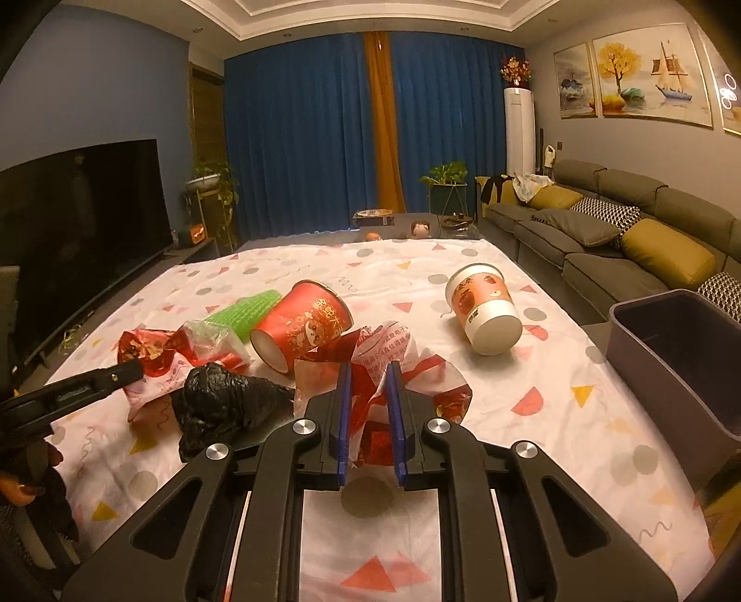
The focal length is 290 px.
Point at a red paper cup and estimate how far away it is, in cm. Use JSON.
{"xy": [310, 316], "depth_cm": 25.6}
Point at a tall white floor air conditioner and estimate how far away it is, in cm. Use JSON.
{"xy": [518, 99], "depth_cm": 214.7}
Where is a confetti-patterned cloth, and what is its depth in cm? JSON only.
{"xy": [551, 391], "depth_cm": 20.3}
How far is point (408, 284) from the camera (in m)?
0.404
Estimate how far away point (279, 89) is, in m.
2.391
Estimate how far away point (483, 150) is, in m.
2.715
